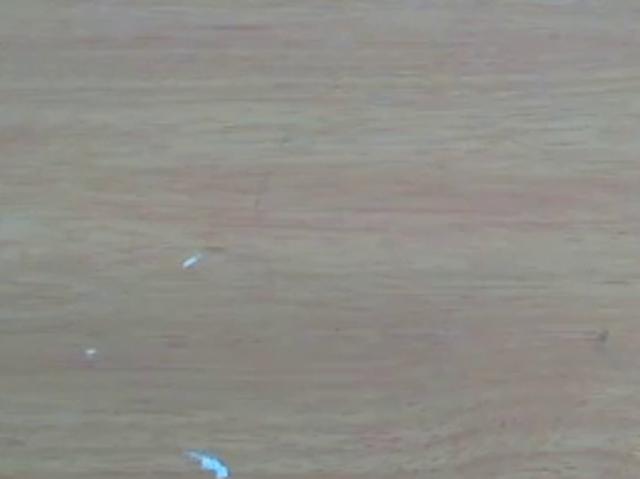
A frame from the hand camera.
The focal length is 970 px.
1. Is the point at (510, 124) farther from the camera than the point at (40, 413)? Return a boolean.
true
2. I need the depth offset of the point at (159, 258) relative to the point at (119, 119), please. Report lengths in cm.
-4.3
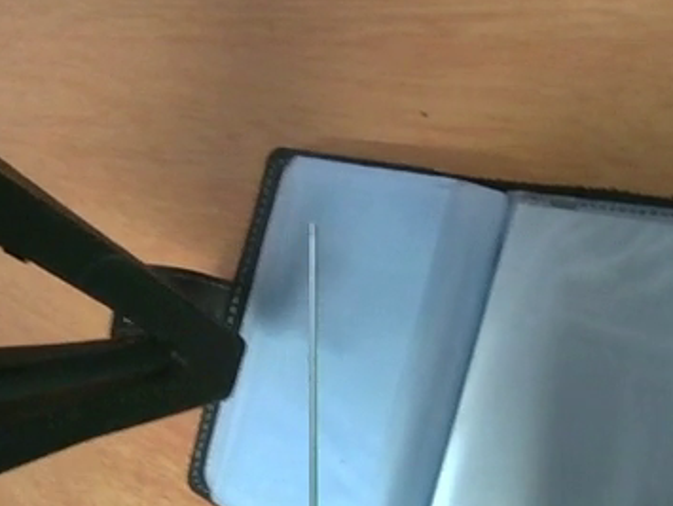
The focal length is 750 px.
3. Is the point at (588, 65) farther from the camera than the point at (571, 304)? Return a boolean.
true
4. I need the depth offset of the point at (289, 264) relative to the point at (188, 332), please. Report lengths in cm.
4.1
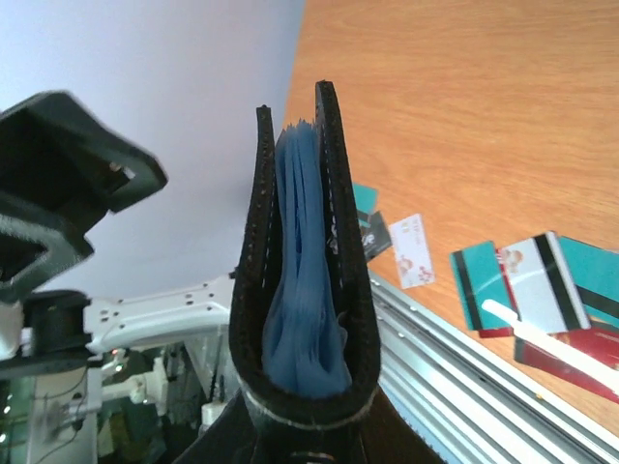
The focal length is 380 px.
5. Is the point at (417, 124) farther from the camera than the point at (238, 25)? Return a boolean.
false
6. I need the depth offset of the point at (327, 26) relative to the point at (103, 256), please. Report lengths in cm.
-11.0
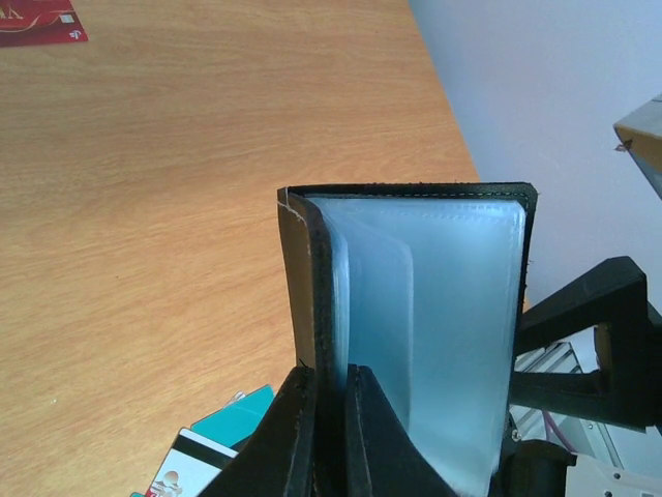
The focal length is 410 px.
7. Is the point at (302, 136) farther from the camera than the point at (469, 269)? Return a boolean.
true
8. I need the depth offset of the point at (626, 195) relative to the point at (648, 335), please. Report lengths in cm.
42.3
